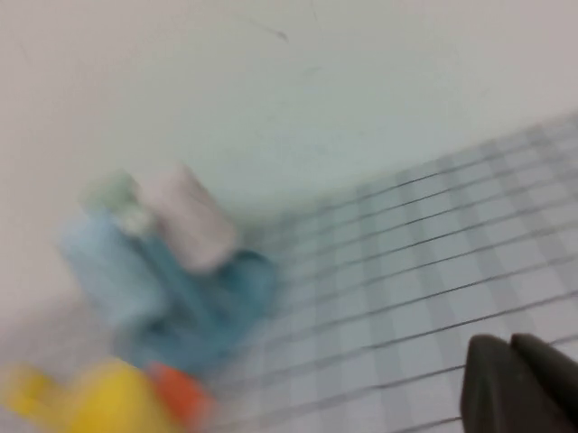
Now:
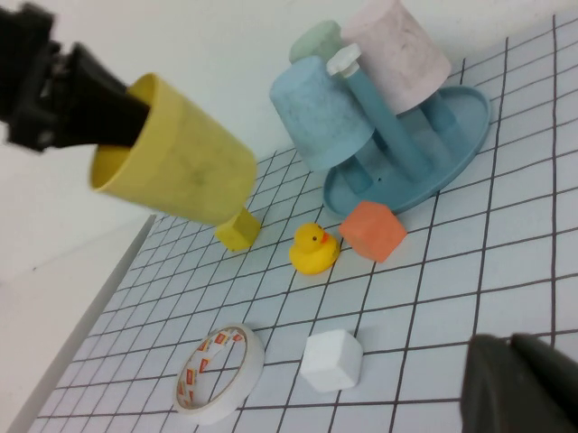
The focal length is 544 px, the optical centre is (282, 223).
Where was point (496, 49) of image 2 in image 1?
[281, 221]
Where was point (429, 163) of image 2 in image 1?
[215, 322]
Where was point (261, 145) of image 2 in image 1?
[53, 286]
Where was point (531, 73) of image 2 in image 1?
[306, 246]
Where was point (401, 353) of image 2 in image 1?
out of view
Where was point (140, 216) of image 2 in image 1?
out of view
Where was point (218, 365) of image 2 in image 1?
out of view
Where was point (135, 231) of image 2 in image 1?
out of view
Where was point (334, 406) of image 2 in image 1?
out of view
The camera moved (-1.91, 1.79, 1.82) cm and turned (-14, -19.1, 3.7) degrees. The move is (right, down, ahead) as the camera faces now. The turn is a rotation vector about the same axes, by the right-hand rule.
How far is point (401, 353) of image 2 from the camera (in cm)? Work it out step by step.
Match in image 1: out of view, so can't triangulate
Depth by eye ≈ 36.3 cm
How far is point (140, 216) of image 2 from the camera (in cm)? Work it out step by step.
Match in image 1: out of view, so can't triangulate
Depth by eye ≈ 105.1 cm
